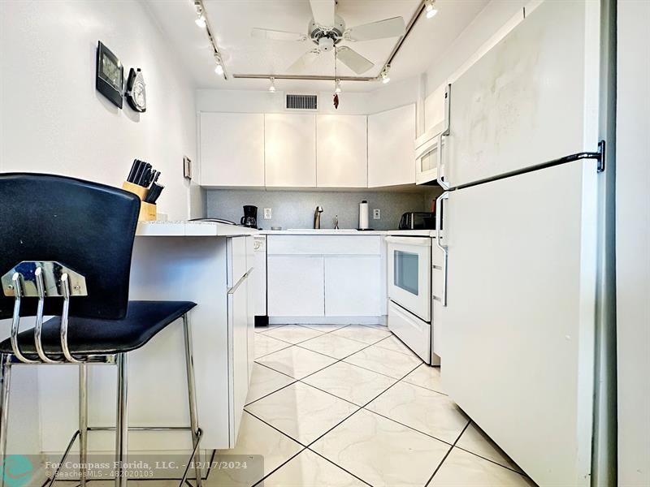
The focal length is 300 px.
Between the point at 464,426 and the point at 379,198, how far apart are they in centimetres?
248

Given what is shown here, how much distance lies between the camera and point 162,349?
1.03 meters

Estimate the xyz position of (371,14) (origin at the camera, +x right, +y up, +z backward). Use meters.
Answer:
(0.31, 1.53, -2.01)

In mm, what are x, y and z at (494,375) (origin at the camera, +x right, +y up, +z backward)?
(651, -508, -1165)

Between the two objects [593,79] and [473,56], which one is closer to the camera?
[593,79]

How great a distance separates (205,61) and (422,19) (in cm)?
174

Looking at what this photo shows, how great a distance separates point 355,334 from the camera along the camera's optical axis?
2.66 metres

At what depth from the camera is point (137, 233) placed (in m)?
0.76

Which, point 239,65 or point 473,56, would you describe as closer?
point 473,56

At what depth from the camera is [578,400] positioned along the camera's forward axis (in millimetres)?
836

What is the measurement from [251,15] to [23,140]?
1.63 metres

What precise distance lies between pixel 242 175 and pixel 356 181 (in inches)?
45.6

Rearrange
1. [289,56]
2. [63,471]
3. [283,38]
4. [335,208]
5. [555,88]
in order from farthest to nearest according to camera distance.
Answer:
[335,208] → [289,56] → [283,38] → [63,471] → [555,88]

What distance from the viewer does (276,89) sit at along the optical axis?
9.89 ft

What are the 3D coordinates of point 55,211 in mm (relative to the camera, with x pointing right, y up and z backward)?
(-503, 60, -566)

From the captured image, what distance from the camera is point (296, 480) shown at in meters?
1.06

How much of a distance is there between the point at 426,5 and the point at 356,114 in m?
1.29

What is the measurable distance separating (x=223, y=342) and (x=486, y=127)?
1278mm

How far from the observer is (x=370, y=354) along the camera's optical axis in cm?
220

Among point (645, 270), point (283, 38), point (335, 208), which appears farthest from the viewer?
point (335, 208)

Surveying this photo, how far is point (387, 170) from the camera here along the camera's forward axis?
118 inches

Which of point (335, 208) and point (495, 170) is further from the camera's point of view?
point (335, 208)

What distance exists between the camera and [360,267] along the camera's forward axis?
113 inches
